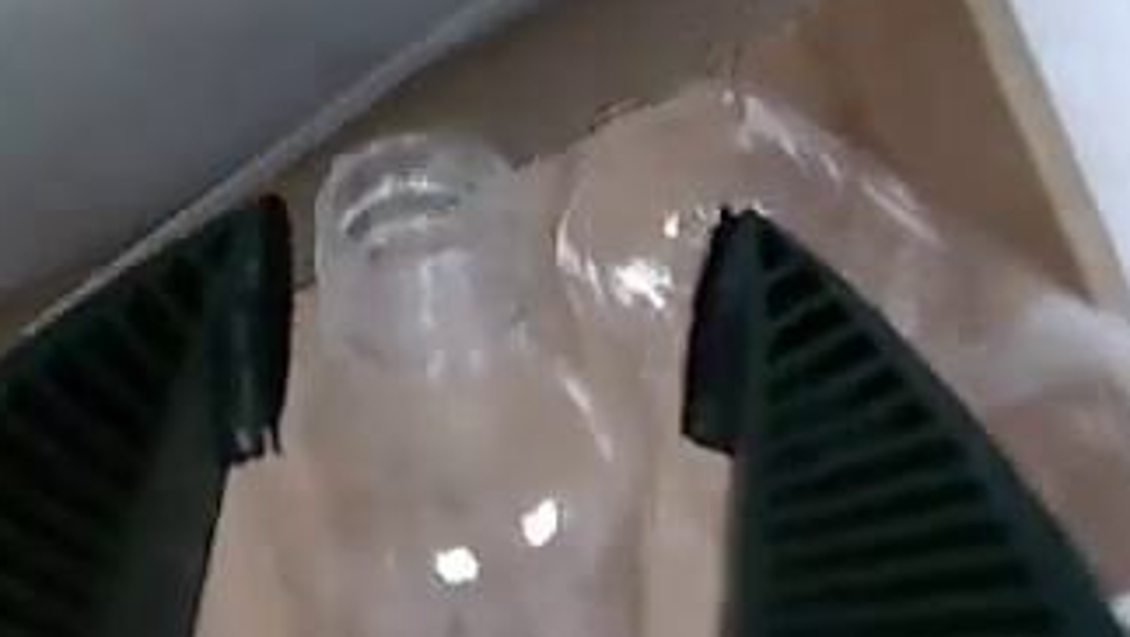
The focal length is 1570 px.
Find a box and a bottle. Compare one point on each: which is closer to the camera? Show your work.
Box: pixel (904, 54), depth ≈ 18.8 cm
Bottle: pixel (460, 551), depth ≈ 22.0 cm
Comparison: 18.8 < 22.0
Closer: box
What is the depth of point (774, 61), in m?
0.215
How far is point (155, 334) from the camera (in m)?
0.122
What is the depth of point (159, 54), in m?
0.209
